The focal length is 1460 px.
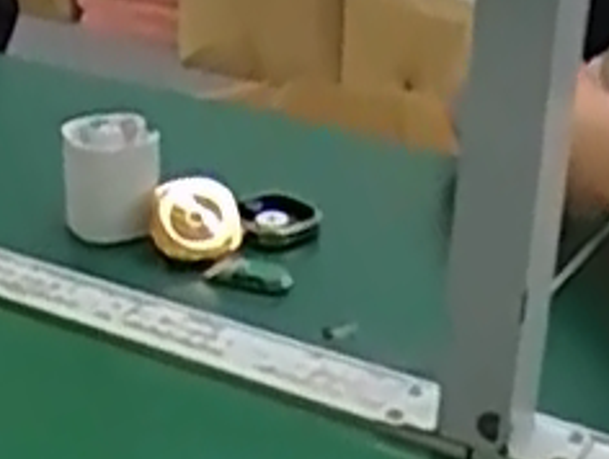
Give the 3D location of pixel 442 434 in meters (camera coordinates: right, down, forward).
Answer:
(0.068, 0.101, 0.720)

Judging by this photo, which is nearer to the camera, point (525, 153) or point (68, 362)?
point (525, 153)

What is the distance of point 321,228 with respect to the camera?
3.007ft

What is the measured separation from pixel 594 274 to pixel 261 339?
0.23 m

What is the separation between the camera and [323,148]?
980mm

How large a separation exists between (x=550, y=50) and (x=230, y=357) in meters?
0.27

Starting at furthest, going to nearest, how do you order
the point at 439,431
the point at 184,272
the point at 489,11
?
the point at 184,272
the point at 439,431
the point at 489,11

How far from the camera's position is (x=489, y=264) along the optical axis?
2.169 feet

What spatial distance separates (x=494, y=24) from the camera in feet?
2.02

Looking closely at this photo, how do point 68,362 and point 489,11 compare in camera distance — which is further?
point 68,362

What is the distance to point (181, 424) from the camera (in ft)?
2.43

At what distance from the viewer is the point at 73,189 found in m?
0.90

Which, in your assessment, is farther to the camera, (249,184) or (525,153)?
(249,184)

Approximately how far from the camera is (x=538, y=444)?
0.72m

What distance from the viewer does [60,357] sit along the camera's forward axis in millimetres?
785

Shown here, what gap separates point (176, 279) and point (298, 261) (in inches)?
3.07

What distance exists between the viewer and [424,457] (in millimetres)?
728

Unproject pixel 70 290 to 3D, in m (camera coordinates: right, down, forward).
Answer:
(-0.139, 0.036, 0.861)

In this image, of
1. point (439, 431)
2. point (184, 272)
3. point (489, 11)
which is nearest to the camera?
point (489, 11)

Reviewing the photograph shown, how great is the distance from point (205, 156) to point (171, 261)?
0.285 ft

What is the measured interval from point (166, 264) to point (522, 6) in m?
0.35

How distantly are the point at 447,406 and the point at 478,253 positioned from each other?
0.290ft

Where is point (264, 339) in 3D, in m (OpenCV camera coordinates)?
(-0.022, 0.061, 0.805)
